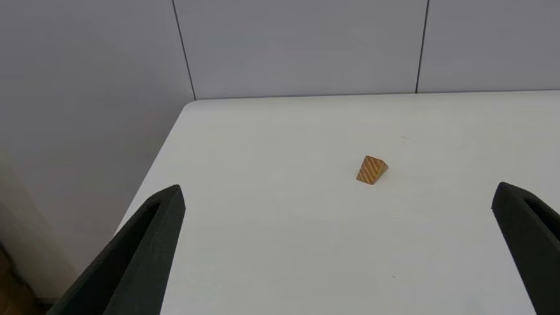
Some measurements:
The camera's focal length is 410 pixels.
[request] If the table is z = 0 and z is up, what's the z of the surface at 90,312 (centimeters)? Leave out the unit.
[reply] 25.7
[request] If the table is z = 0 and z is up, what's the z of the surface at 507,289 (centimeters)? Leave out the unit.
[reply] 0.0
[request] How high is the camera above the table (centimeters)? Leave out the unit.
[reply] 32.4
